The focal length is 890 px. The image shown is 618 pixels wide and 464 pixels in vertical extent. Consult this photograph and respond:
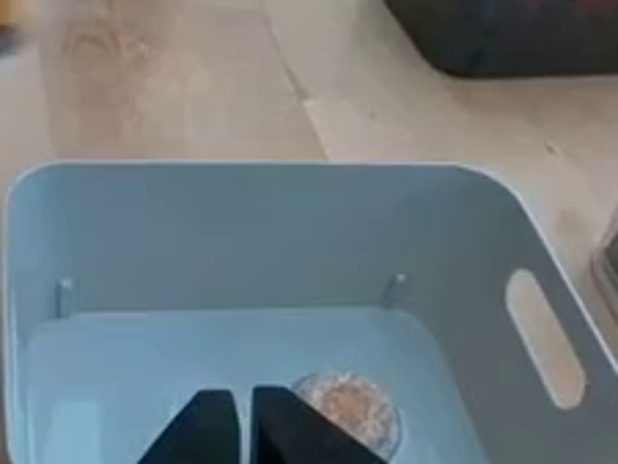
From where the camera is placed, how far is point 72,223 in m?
0.338

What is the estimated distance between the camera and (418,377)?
0.385 m

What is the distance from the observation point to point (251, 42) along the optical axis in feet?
1.763

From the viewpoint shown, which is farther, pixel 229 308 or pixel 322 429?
pixel 229 308

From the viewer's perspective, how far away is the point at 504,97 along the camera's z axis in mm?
552

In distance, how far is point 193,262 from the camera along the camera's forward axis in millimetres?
368

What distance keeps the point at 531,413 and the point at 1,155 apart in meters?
0.265

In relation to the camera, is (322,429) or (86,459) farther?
(86,459)

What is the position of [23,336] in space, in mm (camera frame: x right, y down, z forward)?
(-116, 42, 345)

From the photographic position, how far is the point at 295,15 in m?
0.568

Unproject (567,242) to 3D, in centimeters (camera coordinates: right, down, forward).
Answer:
(12.6, 0.6, 47.2)

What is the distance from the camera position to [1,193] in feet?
1.318

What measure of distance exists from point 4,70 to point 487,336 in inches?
11.21

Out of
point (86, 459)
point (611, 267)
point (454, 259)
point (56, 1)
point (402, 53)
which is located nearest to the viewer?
point (86, 459)

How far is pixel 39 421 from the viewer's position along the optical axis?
32.4 cm

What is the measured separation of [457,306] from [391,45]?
0.762 feet

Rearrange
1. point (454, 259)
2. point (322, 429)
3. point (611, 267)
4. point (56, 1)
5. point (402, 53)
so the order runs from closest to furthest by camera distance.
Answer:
point (322, 429), point (454, 259), point (611, 267), point (56, 1), point (402, 53)

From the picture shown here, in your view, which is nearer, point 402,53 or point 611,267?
point 611,267

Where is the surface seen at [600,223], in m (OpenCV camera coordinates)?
(0.146, -0.004, 0.489)

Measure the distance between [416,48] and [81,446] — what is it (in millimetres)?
349

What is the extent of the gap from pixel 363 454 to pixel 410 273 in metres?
0.311

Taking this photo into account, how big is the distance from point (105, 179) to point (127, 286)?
0.182 feet

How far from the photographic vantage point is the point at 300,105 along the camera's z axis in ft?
1.652
